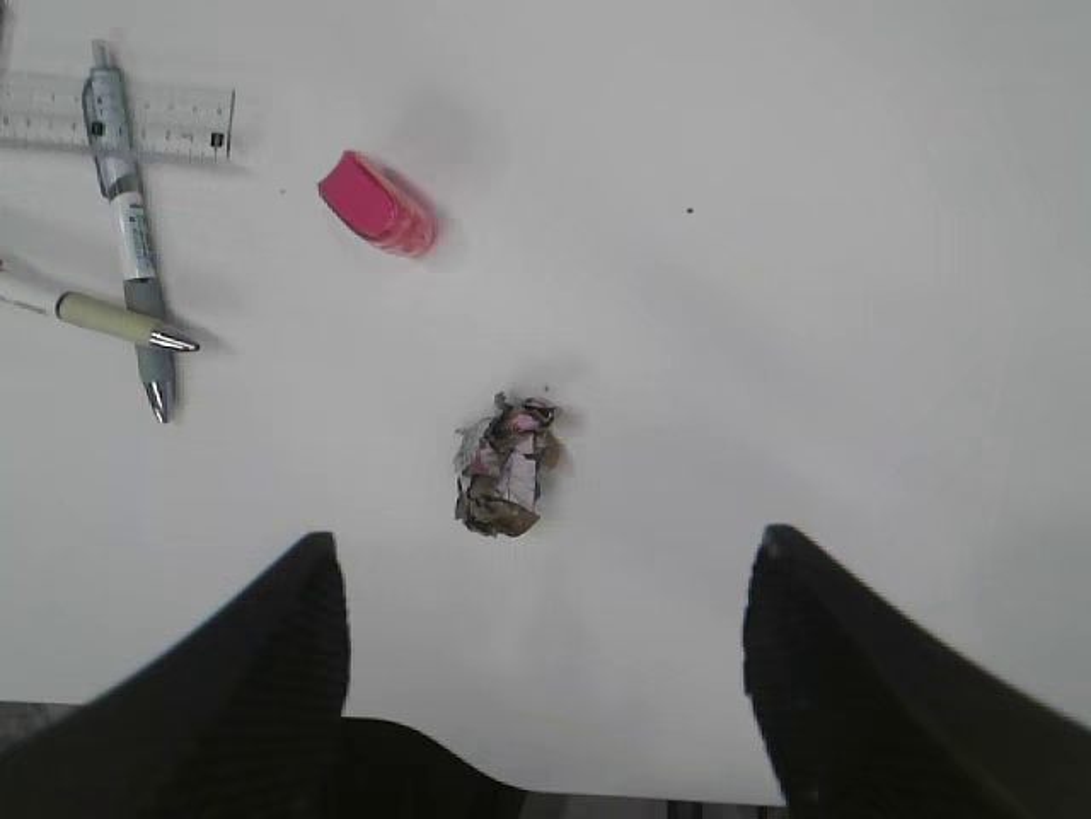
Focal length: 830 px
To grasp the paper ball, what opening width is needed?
3.7 cm
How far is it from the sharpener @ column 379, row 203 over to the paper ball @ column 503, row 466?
9.7 cm
